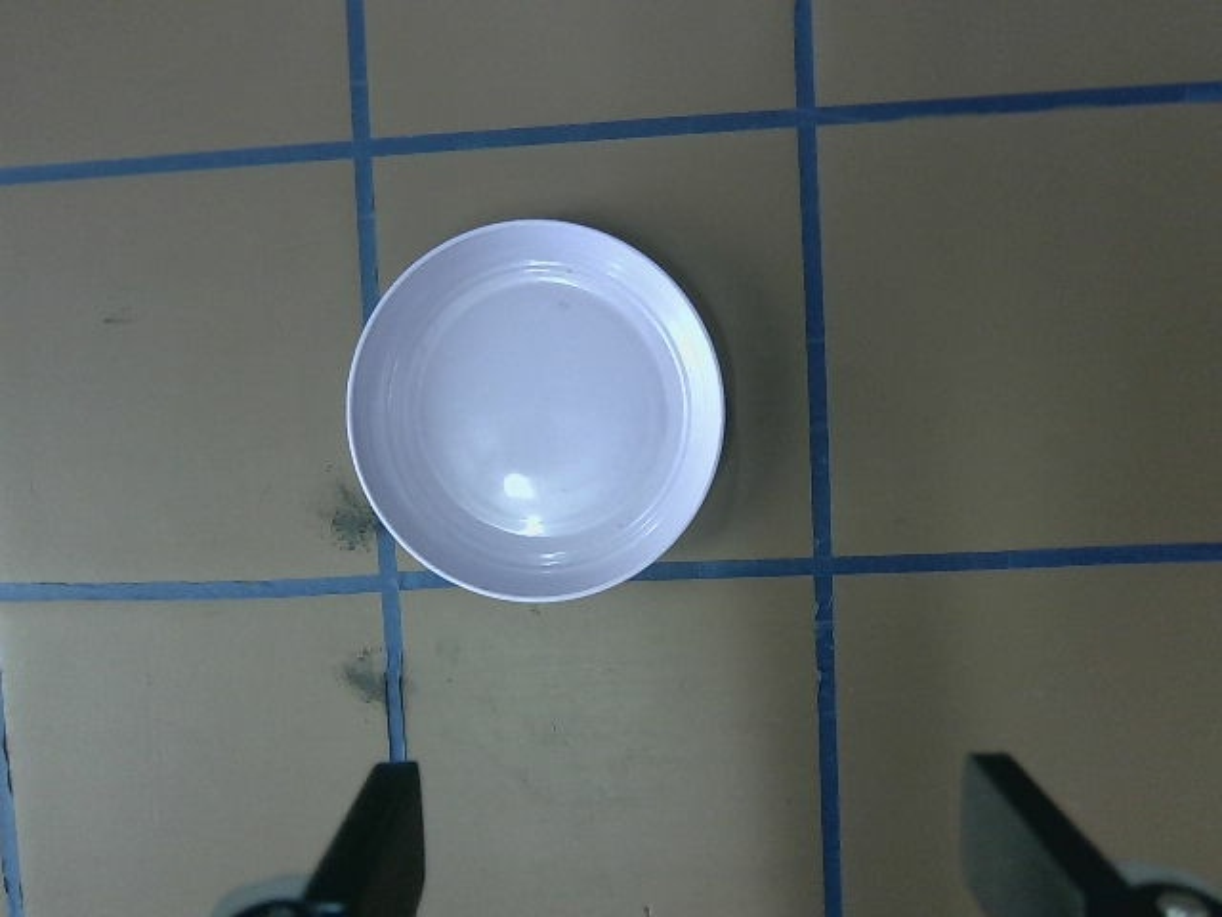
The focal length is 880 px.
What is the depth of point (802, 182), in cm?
46.8
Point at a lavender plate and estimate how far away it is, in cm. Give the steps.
Location: (537, 405)
Endpoints: (535, 220), (535, 602)
Size in pixels = 602 - 220 = 382 px
Actual size: about 19.9 cm
Depth = focal length * actual size / size in pixels = 880 * 19.9 / 382 = 45.8 cm
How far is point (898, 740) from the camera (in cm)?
48.0
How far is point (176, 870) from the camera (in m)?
0.516
